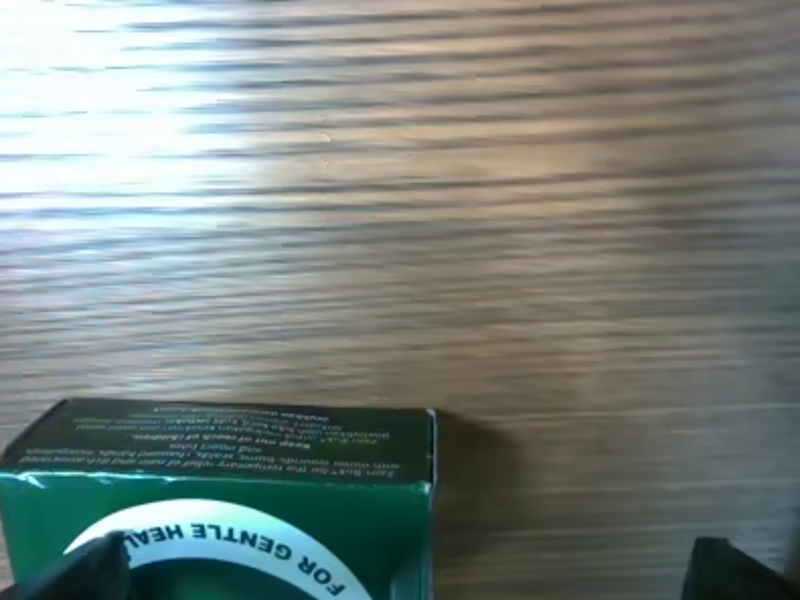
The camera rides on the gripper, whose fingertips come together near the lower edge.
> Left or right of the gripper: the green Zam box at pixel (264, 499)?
left
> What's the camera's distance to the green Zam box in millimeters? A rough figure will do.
93 millimeters
